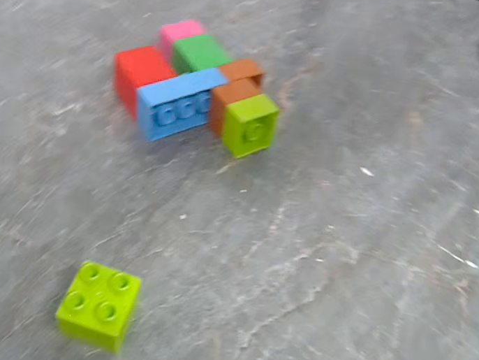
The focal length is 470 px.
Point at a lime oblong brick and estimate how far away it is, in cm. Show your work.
Position in the image: (253, 113)
Endpoints: (221, 135), (278, 115)
Size in the image = sqrt((278 - 221)^2 + (135 - 115)^2) = 60 px
Physical size: about 4.2 cm
Distance = focal length * physical size / size in the image = 470 * 4.2 / 60 = 32.9 cm
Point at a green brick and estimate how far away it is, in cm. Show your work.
Position in the image: (95, 312)
Endpoints: (66, 294), (130, 316)
Size in the image = sqrt((130 - 66)^2 + (316 - 294)^2) = 68 px
Physical size: about 3.3 cm
Distance = focal length * physical size / size in the image = 470 * 3.3 / 68 = 22.8 cm
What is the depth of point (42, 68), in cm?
37.1
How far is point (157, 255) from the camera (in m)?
0.278
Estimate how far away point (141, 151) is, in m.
0.329
